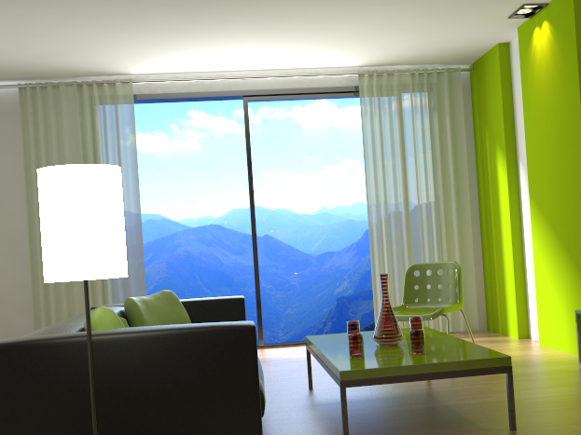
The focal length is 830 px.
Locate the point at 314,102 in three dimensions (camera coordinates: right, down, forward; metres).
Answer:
(0.42, -1.97, 14.26)

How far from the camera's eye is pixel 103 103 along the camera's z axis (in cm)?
777

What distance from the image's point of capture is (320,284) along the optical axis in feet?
46.4

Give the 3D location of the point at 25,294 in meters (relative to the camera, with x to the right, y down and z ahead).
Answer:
(-2.42, 0.71, 7.75)

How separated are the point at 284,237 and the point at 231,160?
5.22 feet

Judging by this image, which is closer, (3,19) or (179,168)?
(3,19)

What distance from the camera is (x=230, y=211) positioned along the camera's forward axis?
1411 centimetres

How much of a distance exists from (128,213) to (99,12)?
2341 millimetres

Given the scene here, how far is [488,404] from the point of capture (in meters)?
4.40

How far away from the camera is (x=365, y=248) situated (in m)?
14.1

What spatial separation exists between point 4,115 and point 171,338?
5.25 metres

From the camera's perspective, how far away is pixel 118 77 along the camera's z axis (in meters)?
7.88

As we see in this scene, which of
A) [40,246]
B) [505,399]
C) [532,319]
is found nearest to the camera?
[505,399]

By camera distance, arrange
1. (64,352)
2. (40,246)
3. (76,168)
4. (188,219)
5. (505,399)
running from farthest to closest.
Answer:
(188,219) → (40,246) → (505,399) → (64,352) → (76,168)

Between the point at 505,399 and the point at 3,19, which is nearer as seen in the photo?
the point at 505,399

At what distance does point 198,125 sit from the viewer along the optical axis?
14.1 m

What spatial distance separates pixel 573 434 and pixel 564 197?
277 cm

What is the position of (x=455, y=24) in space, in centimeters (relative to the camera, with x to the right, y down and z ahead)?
(132, -155, 660)

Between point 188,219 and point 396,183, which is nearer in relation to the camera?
point 396,183

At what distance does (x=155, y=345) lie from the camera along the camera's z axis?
3.24m

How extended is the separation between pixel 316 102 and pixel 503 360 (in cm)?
1083

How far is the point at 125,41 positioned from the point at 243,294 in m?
7.95

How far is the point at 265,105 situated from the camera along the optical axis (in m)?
14.3
